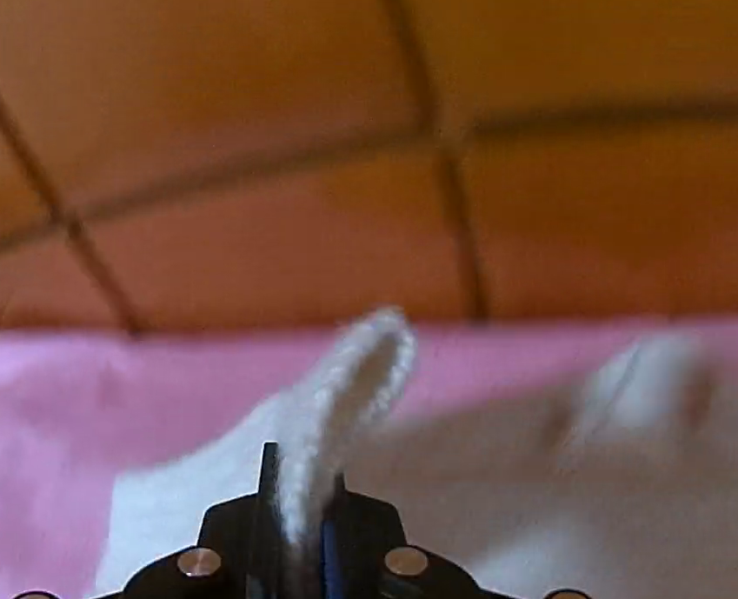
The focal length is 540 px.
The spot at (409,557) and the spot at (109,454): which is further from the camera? spot at (109,454)
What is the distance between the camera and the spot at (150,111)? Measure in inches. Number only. 14.6
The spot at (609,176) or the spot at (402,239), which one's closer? spot at (609,176)
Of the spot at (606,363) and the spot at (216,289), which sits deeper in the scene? spot at (216,289)
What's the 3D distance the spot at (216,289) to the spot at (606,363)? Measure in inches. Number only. 13.6
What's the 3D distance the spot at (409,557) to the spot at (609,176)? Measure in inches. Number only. 13.0
